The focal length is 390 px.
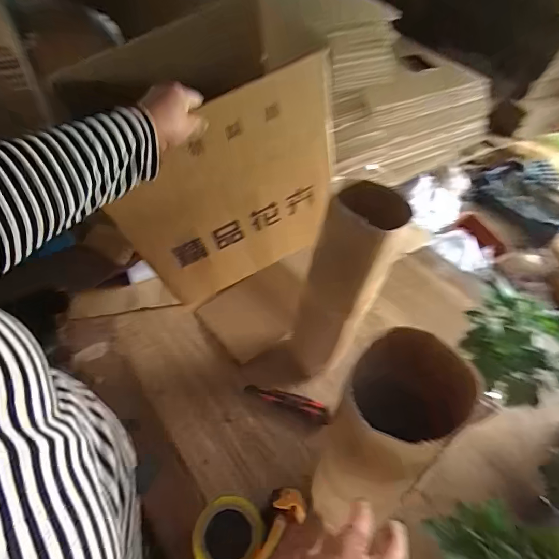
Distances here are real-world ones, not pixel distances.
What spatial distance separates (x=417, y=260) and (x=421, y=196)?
1.995ft

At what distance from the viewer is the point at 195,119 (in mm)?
525

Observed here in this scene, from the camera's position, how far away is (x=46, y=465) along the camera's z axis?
0.26 m

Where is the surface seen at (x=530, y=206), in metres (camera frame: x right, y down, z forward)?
(1.313, -0.383, 2.019)

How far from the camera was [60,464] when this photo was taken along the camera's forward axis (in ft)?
0.89

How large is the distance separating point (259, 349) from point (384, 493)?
17.60 inches

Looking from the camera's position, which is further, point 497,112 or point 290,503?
point 497,112

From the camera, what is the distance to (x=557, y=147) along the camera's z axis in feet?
7.67

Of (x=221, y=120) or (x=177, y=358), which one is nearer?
(x=221, y=120)

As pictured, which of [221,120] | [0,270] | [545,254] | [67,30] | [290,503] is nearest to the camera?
[0,270]

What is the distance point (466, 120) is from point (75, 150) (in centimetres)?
149.7

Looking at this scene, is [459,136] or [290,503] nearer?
[290,503]

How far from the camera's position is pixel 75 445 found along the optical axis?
291 millimetres

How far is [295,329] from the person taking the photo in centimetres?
83.6

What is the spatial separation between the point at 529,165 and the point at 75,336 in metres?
2.68

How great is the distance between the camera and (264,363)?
0.83m

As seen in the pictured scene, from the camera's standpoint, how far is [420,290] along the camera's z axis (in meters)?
1.02

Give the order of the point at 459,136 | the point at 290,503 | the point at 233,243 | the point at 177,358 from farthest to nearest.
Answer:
the point at 459,136 → the point at 177,358 → the point at 233,243 → the point at 290,503

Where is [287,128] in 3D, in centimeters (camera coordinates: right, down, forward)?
(1.1, -23.0, 58.5)

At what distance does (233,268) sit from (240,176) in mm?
227

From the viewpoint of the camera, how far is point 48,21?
1.05 metres

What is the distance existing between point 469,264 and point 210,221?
3.344 feet

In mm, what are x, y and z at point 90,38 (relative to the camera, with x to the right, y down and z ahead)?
(-509, -649, 1037)
